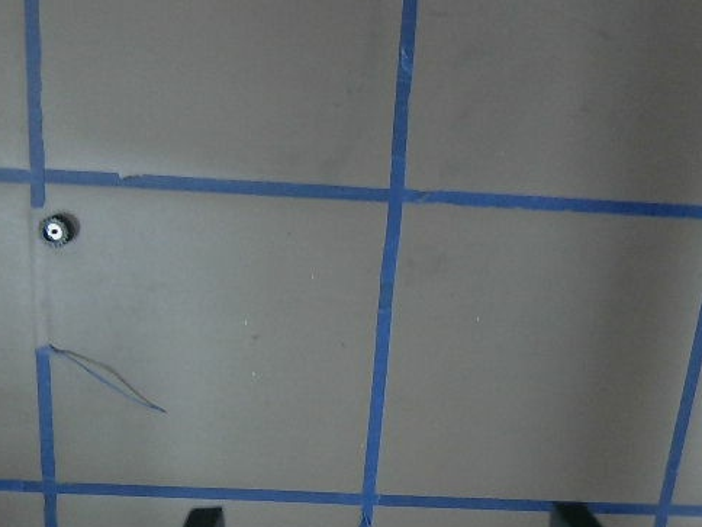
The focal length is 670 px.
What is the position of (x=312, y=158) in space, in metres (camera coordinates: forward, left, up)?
(0.466, 0.026, 0.072)

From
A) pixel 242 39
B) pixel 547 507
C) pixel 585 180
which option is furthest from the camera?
pixel 547 507

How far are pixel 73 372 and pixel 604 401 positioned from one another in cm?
39.9

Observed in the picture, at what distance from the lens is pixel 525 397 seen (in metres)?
0.512

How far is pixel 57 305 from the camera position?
1.565 feet

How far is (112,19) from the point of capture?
17.32 inches

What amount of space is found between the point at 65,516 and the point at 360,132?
0.368m

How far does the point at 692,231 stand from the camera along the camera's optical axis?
49.2 centimetres

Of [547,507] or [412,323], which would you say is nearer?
[412,323]

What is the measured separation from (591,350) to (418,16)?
270mm

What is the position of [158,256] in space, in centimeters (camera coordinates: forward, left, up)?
(47.4, 13.6, 0.5)

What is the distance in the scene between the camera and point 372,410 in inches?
19.97

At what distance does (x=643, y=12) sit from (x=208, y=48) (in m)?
0.289

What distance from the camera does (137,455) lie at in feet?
1.654

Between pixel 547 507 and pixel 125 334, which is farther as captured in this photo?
pixel 547 507

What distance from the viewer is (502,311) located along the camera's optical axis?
1.629 feet

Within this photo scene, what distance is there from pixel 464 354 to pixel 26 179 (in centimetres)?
33.3

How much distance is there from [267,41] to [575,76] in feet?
0.681

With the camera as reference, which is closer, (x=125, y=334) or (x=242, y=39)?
(x=242, y=39)

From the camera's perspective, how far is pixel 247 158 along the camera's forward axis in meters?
0.463

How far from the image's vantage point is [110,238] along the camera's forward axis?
46.9cm

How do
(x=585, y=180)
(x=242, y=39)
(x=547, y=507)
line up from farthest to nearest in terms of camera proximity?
(x=547, y=507), (x=585, y=180), (x=242, y=39)

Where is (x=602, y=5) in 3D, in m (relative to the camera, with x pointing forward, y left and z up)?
(0.455, -0.166, 0.170)
